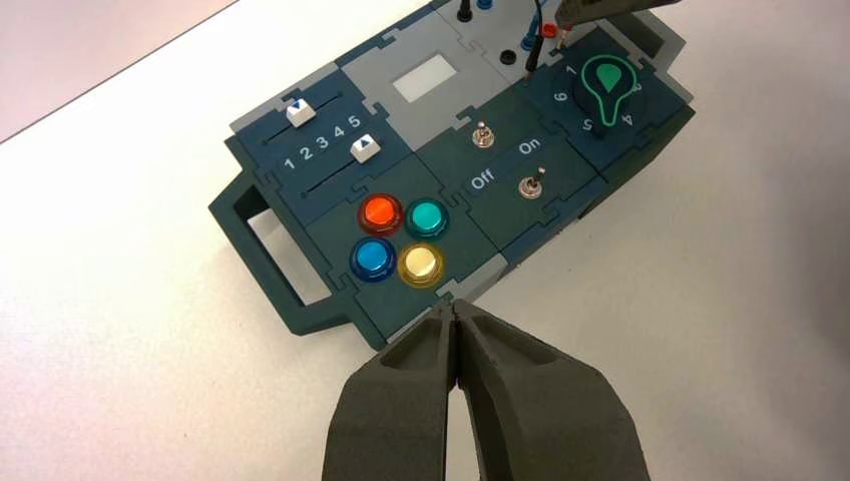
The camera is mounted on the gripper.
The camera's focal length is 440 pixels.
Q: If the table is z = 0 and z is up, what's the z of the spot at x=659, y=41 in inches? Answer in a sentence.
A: It's 3.5 in up.
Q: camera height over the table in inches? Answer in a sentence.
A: It's 14.9 in up.
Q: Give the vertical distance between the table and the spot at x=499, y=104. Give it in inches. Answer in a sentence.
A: It's 3.4 in up.
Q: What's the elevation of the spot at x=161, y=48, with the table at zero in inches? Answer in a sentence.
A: Its height is 0.0 in.
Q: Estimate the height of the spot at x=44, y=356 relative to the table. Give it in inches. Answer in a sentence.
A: It's 0.0 in up.
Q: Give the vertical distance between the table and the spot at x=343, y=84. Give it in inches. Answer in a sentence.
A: It's 3.4 in up.
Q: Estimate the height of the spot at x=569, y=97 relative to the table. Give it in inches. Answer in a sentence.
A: Its height is 3.4 in.
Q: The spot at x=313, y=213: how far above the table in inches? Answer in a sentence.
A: Its height is 3.4 in.
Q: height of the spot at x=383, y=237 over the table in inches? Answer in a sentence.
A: It's 3.4 in up.
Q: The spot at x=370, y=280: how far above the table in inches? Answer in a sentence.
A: Its height is 3.5 in.
